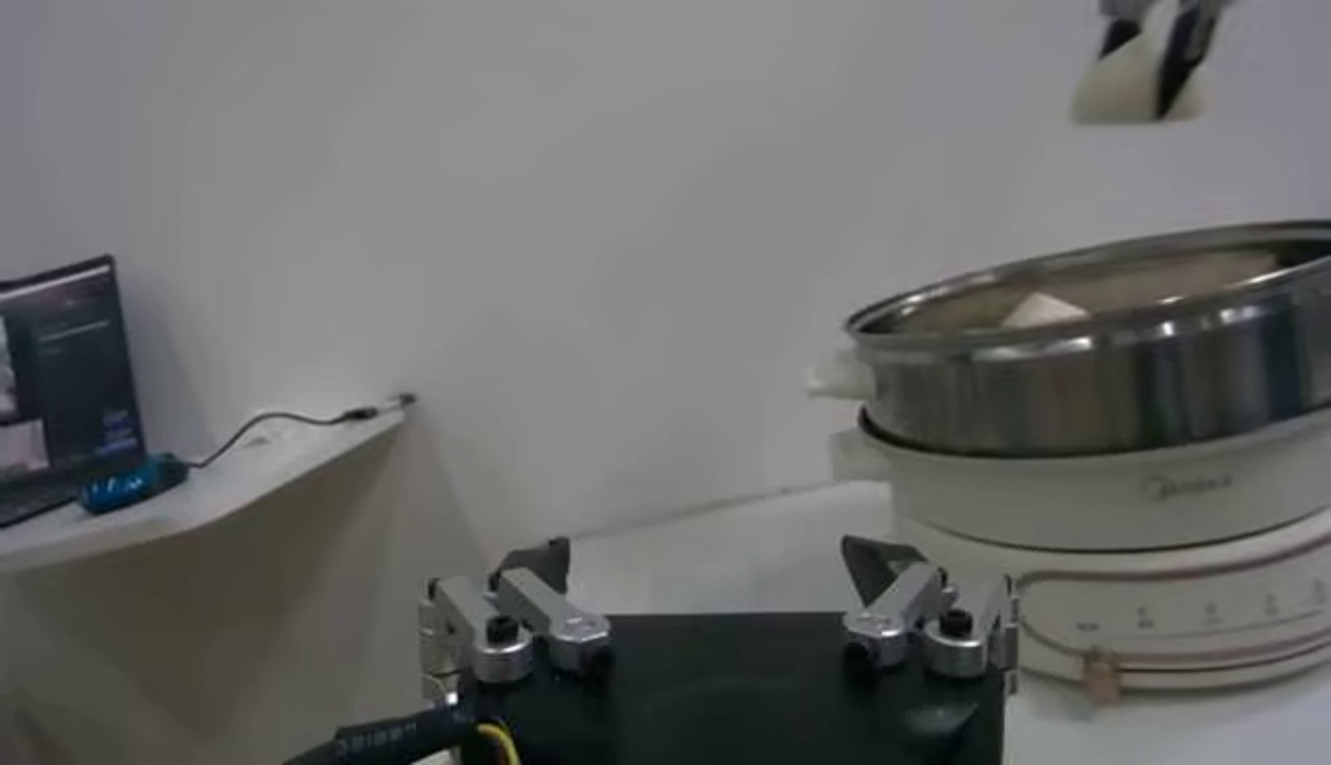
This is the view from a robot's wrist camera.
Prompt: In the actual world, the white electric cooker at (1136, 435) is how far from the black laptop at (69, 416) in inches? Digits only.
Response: 41.2

